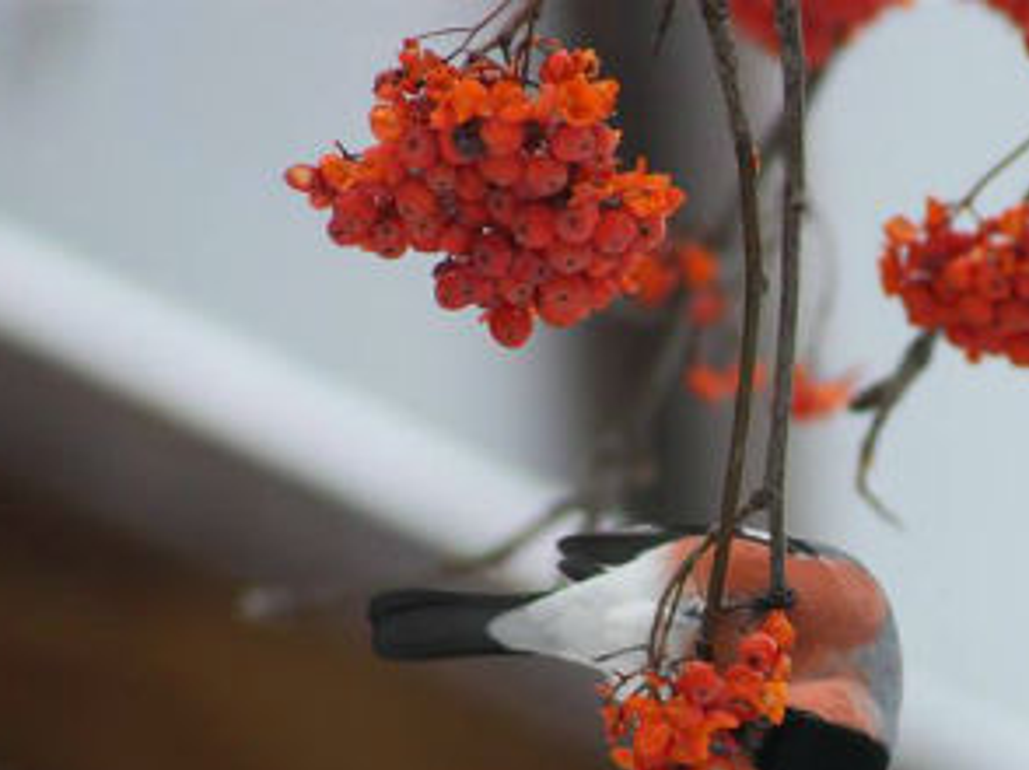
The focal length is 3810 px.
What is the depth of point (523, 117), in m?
0.88
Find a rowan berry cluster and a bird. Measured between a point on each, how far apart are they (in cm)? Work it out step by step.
Rowan berry cluster: at (498, 187), depth ≈ 89.2 cm
Bird: at (628, 614), depth ≈ 102.9 cm
Offset in the image plane ≈ 10.0 cm
Depth offset = 102.9 − 89.2 = 13.7 cm
Distance = √(offset in the image plane² + depth offset²) = √(10.0² + 13.7²) = 17.0 cm
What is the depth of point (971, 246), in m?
1.05
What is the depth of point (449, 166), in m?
0.89
